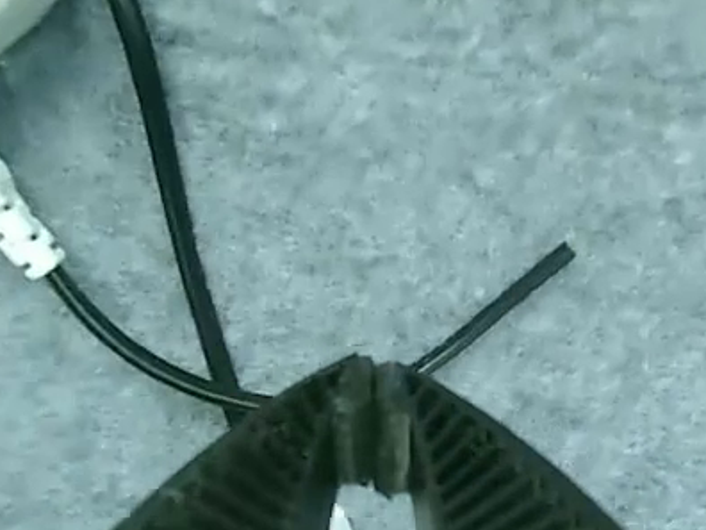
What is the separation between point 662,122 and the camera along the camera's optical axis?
0.165 metres

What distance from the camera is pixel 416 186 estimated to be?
171mm

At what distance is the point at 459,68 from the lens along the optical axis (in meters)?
0.165

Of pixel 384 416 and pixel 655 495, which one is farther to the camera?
pixel 655 495

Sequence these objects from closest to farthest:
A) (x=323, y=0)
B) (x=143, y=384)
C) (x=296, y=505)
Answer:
(x=296, y=505) → (x=323, y=0) → (x=143, y=384)

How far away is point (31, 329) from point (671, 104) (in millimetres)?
147

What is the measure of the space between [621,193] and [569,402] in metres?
0.050

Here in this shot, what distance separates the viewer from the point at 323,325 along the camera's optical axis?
0.181 m

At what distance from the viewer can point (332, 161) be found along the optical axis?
0.561 ft

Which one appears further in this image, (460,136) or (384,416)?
(460,136)

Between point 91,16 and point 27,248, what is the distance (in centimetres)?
4.8

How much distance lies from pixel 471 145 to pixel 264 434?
0.085 metres

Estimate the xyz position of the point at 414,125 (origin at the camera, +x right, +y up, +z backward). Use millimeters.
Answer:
(13, 29, -168)

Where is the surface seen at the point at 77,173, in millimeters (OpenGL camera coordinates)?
(-57, 19, -175)

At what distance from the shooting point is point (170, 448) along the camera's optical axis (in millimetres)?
191

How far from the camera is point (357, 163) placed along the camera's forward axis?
17.1 cm

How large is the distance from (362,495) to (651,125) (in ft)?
0.351

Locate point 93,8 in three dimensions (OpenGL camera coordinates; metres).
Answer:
(-0.052, 0.052, -0.166)

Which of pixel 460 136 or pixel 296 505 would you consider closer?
pixel 296 505

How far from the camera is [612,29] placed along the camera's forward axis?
0.161 metres

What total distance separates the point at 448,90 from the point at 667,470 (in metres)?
0.103

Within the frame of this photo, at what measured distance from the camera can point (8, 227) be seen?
0.530 feet

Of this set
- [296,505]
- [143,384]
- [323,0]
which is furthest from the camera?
[143,384]
